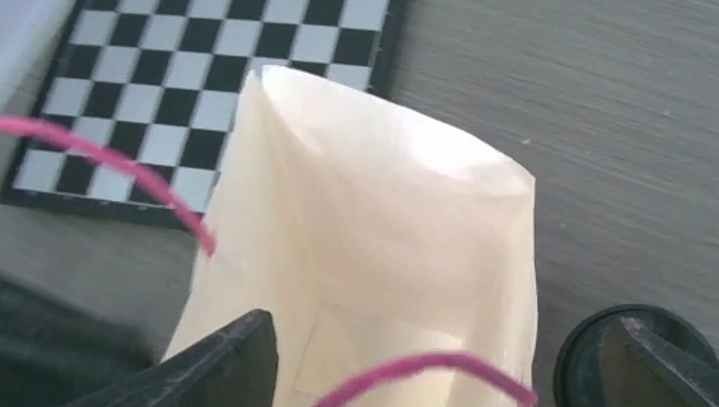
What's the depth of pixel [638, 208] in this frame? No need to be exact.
470 millimeters or so.

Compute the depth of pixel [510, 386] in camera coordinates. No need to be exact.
Roughly 201 millimeters.

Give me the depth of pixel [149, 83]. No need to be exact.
Looks like 602 millimeters.

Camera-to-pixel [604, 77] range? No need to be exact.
The depth is 517 millimeters.

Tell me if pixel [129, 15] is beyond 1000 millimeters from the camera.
no

